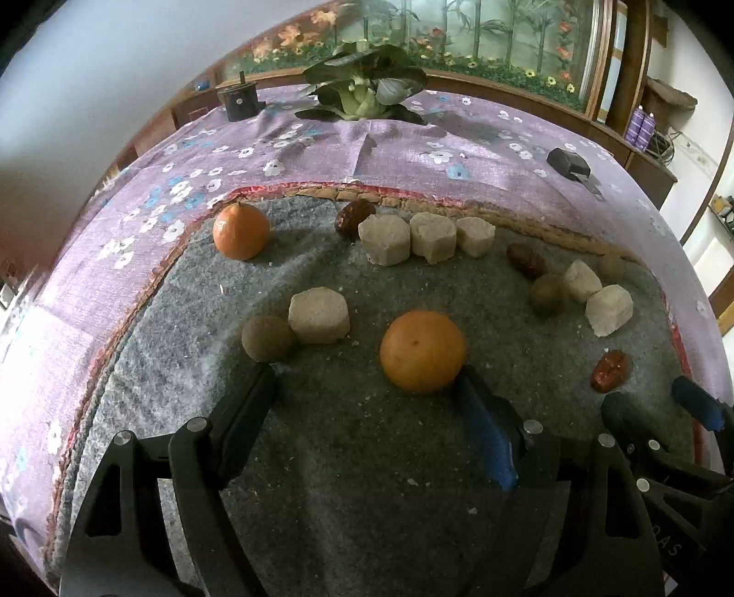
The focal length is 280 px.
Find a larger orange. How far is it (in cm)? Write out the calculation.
Pixel: (421, 349)
Edges: (401, 388), (443, 315)
Apparent span = sqrt((443 - 401)^2 + (388 - 315)^2) = 84 px
Actual span ≈ 3.3 cm
Distance from the camera = focal length * actual span / apparent span = 280 * 3.3 / 84 = 11.0 cm
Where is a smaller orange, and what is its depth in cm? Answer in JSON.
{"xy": [241, 233], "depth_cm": 14.3}
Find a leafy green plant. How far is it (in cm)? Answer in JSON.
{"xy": [365, 79], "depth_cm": 26.6}
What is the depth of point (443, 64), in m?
0.846
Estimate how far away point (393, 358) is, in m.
0.104
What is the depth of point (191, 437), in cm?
6.4
